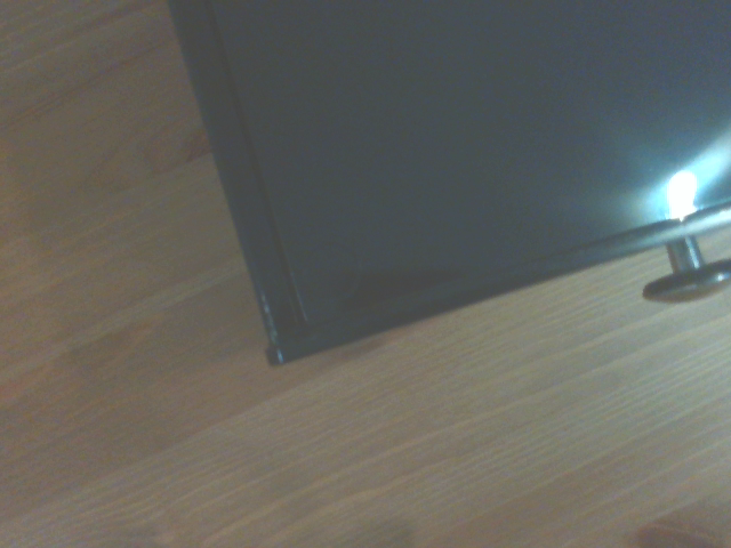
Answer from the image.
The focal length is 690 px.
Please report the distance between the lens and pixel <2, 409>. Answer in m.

approx. 0.250 metres

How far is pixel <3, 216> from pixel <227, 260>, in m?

approx. 0.084 metres

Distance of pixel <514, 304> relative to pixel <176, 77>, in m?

approx. 0.153 metres

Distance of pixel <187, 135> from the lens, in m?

approx. 0.261 metres

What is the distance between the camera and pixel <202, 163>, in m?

approx. 0.259 metres

